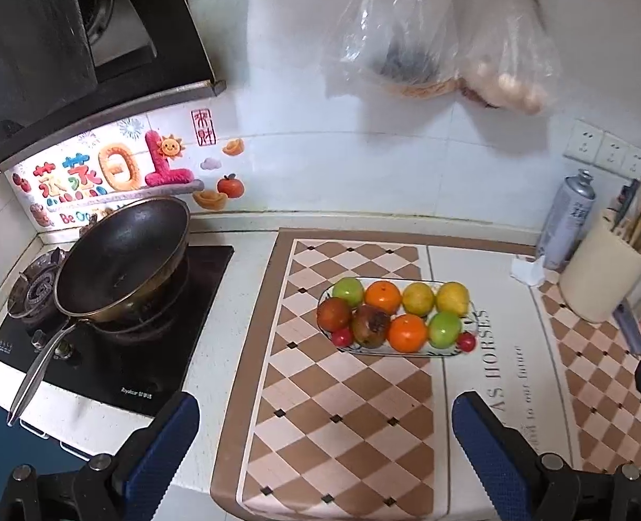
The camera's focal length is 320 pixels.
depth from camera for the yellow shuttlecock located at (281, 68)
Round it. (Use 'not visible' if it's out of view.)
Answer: not visible
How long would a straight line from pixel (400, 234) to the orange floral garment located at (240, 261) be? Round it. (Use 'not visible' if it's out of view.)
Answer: not visible
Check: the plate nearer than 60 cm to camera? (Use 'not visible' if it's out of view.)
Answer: yes
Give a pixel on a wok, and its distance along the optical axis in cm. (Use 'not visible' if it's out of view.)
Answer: (123, 260), 59 cm
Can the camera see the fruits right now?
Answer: yes
